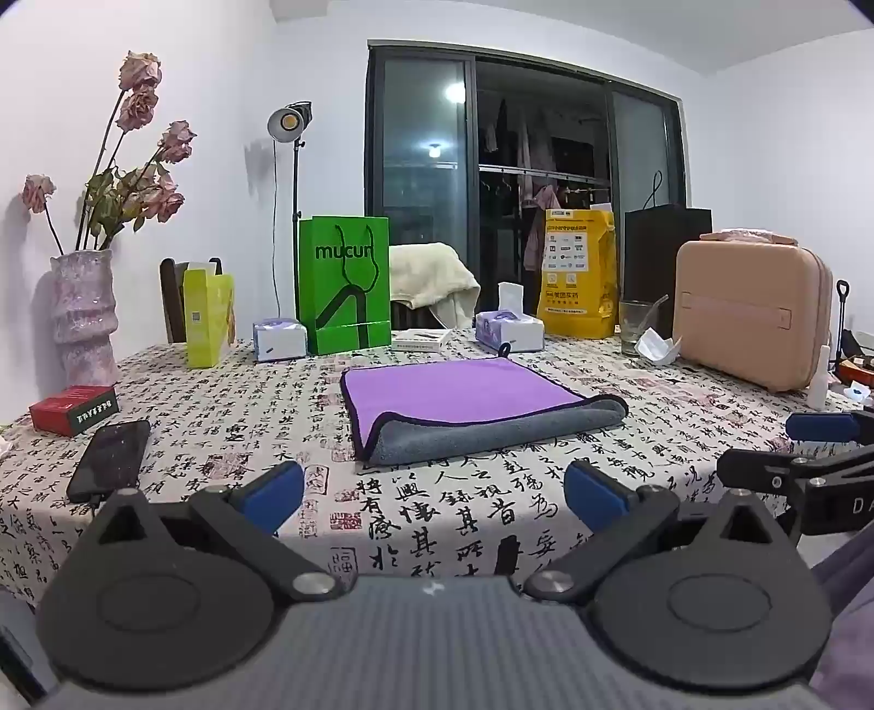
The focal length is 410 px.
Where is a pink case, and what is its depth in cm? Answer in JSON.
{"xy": [754, 314], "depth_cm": 50.2}
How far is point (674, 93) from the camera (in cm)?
221.1
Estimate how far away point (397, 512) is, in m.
0.276
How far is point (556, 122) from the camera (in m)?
3.226
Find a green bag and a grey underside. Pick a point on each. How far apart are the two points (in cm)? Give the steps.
Green bag: pixel (344, 284), depth ≈ 77.0 cm
Grey underside: pixel (483, 436), depth ≈ 37.2 cm
Gap in the image plane ≈ 31.4 cm
Depth gap = 77.0 - 37.2 = 39.8 cm
Straight-line distance = sqrt(gap in the image plane^2 + depth gap^2) = sqrt(31.4^2 + 39.8^2) = 50.7 cm
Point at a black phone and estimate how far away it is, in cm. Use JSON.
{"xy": [109, 459], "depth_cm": 29.4}
